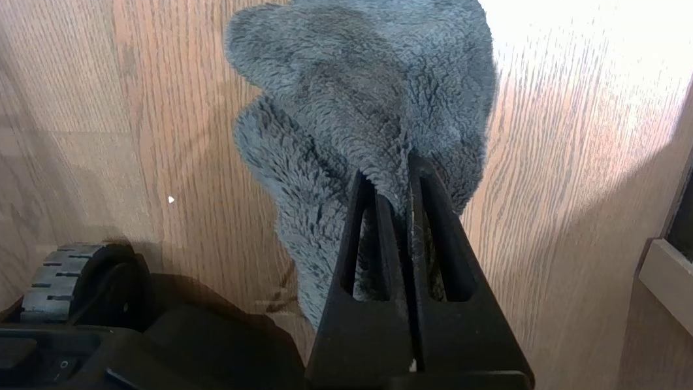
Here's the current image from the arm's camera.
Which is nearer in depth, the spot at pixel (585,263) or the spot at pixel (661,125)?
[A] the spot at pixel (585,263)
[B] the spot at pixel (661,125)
[B] the spot at pixel (661,125)

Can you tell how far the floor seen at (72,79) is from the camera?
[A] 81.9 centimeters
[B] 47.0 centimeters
[B] 47.0 centimeters

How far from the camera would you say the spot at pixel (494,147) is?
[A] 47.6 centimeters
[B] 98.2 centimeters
[A] 47.6 centimeters

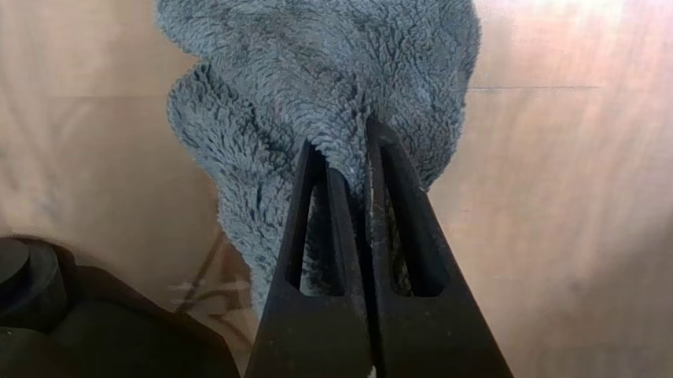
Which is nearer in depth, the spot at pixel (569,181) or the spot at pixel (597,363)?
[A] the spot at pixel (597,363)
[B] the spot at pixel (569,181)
[B] the spot at pixel (569,181)

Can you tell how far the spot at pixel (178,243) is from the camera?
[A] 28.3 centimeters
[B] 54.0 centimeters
[B] 54.0 centimeters

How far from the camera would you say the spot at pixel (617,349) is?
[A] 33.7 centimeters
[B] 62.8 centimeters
[B] 62.8 centimeters

